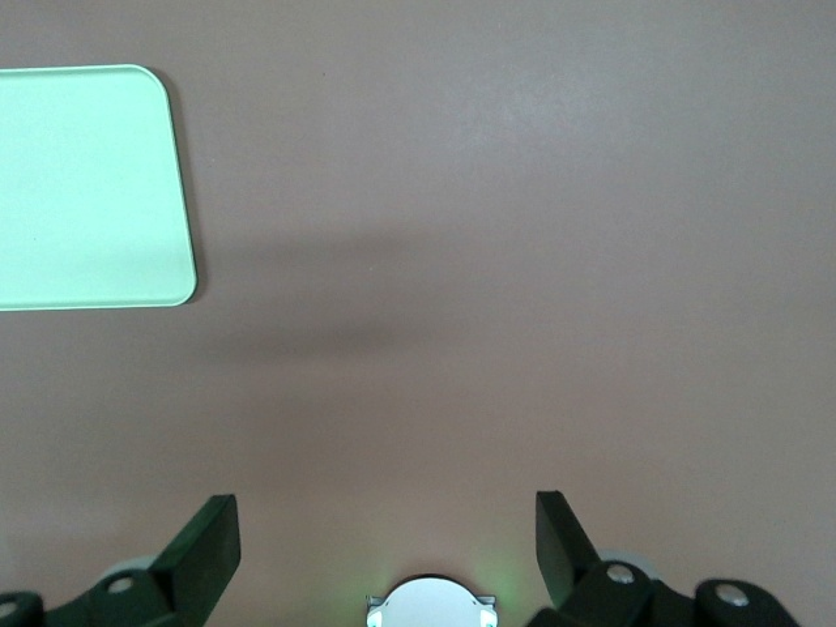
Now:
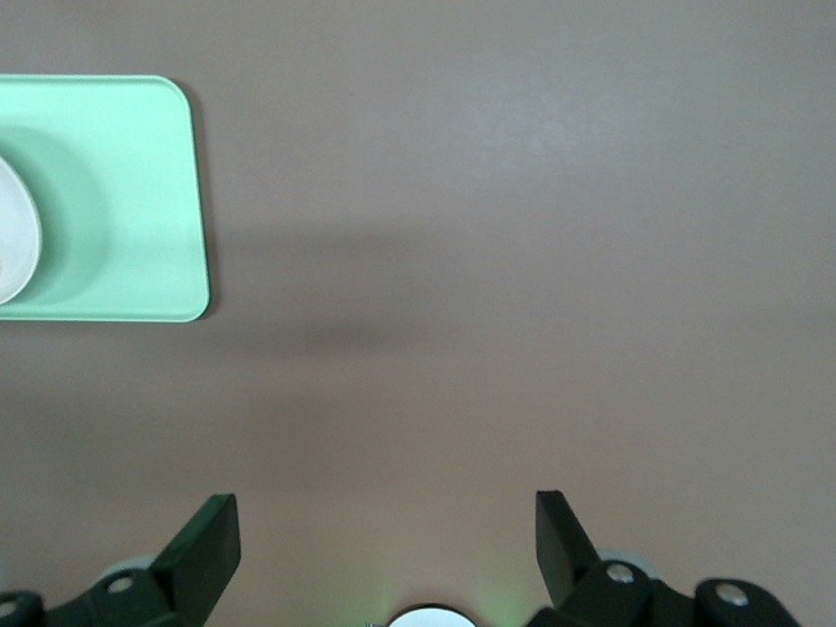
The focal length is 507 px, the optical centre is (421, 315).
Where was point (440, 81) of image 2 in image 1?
[411, 58]
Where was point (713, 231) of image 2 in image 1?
[687, 196]
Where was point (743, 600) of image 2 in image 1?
on the gripper
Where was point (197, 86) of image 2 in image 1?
[174, 74]
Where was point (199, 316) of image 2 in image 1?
[185, 301]
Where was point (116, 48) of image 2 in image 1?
[91, 39]
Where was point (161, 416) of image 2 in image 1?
[155, 402]
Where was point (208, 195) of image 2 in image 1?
[189, 181]
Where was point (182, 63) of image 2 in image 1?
[156, 51]
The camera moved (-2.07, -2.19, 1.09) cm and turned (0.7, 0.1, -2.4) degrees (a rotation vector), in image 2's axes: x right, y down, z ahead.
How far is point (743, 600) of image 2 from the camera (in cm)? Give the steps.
Match in image 1: it moves with the camera, so can't triangulate
Estimated depth ~ 9.2 cm
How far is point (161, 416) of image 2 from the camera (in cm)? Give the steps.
Match in image 1: (155, 402)
Lens distortion: small
With the camera's turn undone = (155, 402) rotated by (-0.7, -0.1, 2.4) degrees = (150, 397)
Parallax in y = 397 - 416 = -19 px
Pixels from centre = 397 - 315 = 82 px
Depth = (focal length * move down - pixels from centre * move ahead) / parallax = (507 * (-2.19) - 82 * 1.09) / (-19) = (-1110.33 - 89.38) / (-19) = -1199.71 / (-19) = 63.1 cm
